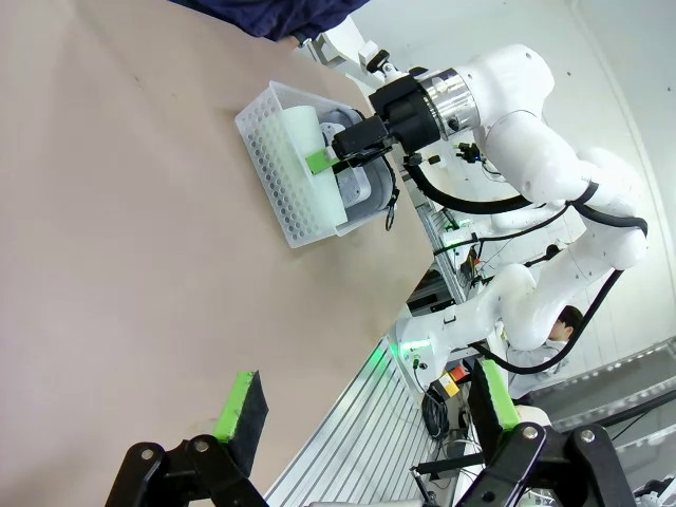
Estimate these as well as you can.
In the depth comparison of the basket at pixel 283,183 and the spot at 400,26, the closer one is the basket at pixel 283,183.
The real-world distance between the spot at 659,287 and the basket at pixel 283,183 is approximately 4.0 m.
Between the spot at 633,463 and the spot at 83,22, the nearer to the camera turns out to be the spot at 83,22.
